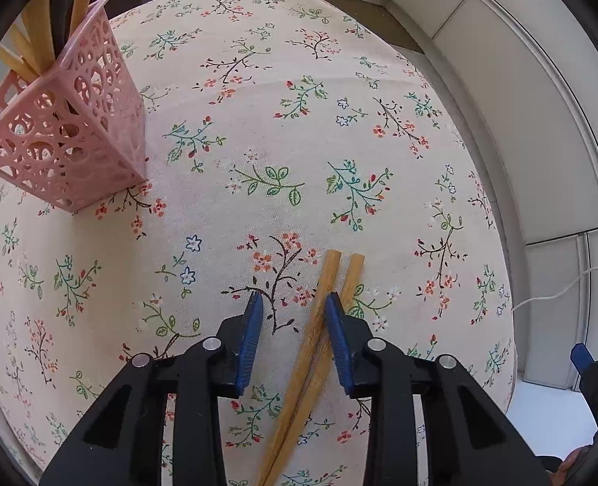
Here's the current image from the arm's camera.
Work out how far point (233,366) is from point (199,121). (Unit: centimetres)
About 14.4cm.
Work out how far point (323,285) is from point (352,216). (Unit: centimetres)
About 4.5cm.
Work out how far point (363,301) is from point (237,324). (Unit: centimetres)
About 7.7cm.
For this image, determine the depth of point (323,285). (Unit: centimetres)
About 13.0cm.
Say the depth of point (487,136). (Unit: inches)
About 19.4in.
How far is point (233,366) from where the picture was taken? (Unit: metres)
About 0.071m.
